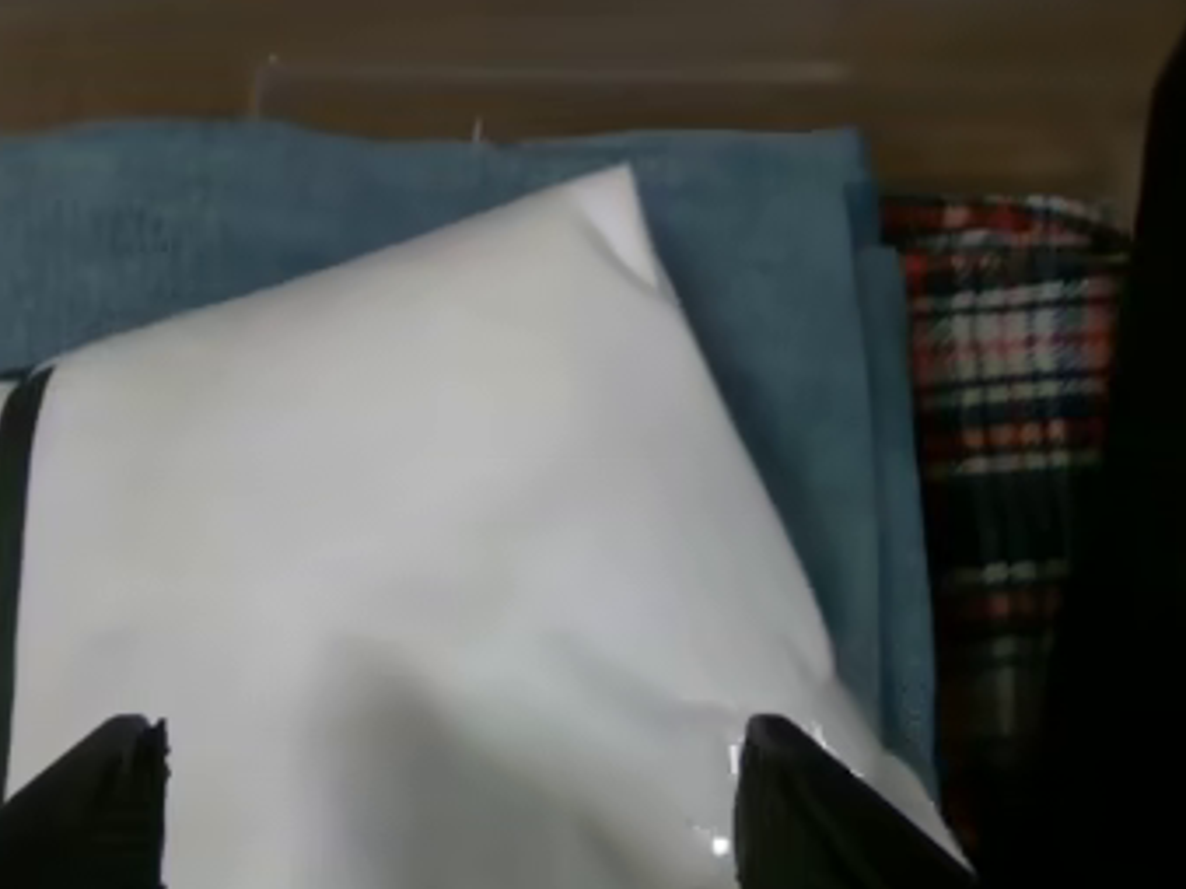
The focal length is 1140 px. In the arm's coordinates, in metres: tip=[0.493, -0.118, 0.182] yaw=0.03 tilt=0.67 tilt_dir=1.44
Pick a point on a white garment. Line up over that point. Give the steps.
White garment: at (393, 509)
Going straight down, the gripper lands at: (402, 714)
Gap right in the picture ≈ -0.001 m
Gap up in the picture ≈ 0.026 m
Picture right, in the arm's axes = (cos(yaw), sin(yaw)) = (cos(0.03), sin(0.03)) = (1.000, 0.030)
Picture up, in the arm's axes = (-sin(yaw), cos(yaw)) = (-0.030, 1.000)
Move = gap right × picture right + gap up × picture up = -0.001 × (1.000, 0.030) + 0.026 × (-0.030, 1.000) = (-0.002, 0.026) m
Goal = tip + move = (0.493, -0.118) + (-0.002, 0.026) = (0.491, -0.092) m
Distance to move = √((-0.002)² + 0.026²) = 0.026 m
Lined up already (within 0.02 m)? 0.026 ≥ 0.02, so no
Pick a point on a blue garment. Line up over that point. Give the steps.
Blue garment: at (218, 232)
Going straight down, the gripper lands at: (402, 714)
Gap right in the picture ≈ -0.028 m
Gap up in the picture ≈ 0.069 m
Picture right, in the arm's axes = (cos(yaw), sin(yaw)) = (cos(0.03), sin(0.03)) = (1.000, 0.030)
Picture up, in the arm's axes = (-sin(yaw), cos(yaw)) = (-0.030, 1.000)
Move = gap right × picture right + gap up × picture up = -0.028 × (1.000, 0.030) + 0.069 × (-0.030, 1.000) = (-0.030, 0.068) m
Goal = tip + move = (0.493, -0.118) + (-0.030, 0.068) = (0.463, -0.050) m
Distance to move = √((-0.030)² + 0.068²) = 0.074 m
Lined up already (within 0.02 m)? 0.074 ≥ 0.02, so no
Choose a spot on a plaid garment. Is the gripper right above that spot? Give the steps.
Plaid garment: at (1002, 404)
Going straight down, the gripper lands at: (402, 714)
Gap right in the picture ≈ 0.130 m
Gap up in the picture ≈ 0.056 m
Picture right, in the arm's axes = (cos(yaw), sin(yaw)) = (cos(0.03), sin(0.03)) = (1.000, 0.030)
Picture up, in the arm's axes = (-sin(yaw), cos(yaw)) = (-0.030, 1.000)
Move = gap right × picture right + gap up × picture up = 0.130 × (1.000, 0.030) + 0.056 × (-0.030, 1.000) = (0.128, 0.060) m
Goal = tip + move = (0.493, -0.118) + (0.128, 0.060) = (0.621, -0.058) m
Distance to move = √(0.128² + 0.060²) = 0.141 m
Lined up (within 0.02 m)? 0.141 ≥ 0.02, so no
